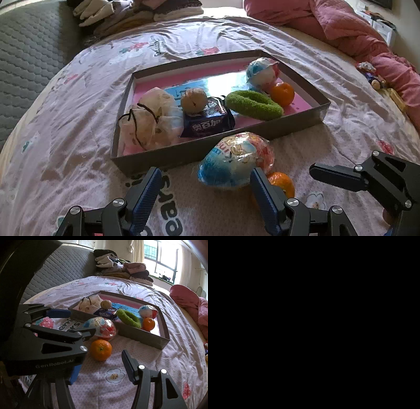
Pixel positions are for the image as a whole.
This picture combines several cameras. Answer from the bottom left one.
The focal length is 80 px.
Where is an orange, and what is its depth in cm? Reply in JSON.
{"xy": [101, 350], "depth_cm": 13.0}
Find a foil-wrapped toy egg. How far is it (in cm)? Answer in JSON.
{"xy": [101, 325], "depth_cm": 14.7}
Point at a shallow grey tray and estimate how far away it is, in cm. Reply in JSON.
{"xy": [136, 333], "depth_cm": 17.1}
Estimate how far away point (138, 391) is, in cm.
4.7
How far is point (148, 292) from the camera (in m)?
0.506
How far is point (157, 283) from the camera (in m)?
1.847
